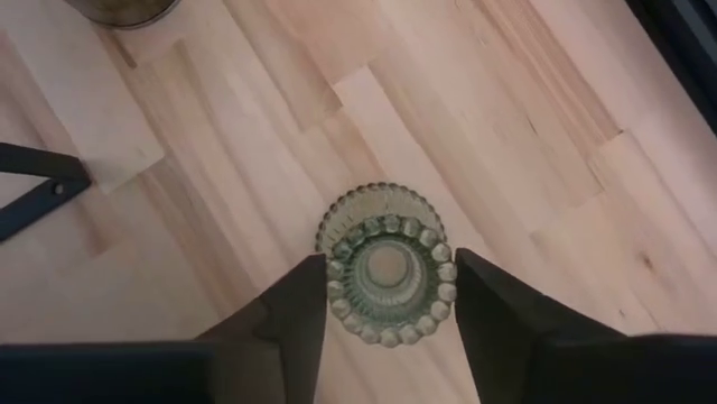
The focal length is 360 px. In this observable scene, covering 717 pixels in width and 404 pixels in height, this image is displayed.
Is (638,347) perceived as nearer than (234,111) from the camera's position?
Yes

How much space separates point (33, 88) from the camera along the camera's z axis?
7.99 inches

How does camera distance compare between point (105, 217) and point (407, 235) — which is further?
point (105, 217)

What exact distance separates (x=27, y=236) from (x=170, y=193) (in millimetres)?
87

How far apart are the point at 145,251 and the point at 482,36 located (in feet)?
0.717

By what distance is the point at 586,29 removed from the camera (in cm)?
19.1

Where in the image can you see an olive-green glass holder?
[387,273]

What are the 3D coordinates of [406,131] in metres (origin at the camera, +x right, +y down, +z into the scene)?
(0.028, -0.039, 0.195)

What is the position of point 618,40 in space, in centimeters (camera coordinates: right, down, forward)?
(14.1, -8.7, 19.1)

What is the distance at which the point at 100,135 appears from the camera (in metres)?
0.201

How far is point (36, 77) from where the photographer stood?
0.666 ft

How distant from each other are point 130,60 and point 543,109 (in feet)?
0.751

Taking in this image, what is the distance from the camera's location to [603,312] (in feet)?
0.622

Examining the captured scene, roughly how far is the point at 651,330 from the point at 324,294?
0.632ft

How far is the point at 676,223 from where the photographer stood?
7.42 inches

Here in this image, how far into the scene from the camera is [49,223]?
0.662 ft

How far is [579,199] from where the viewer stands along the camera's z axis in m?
0.191
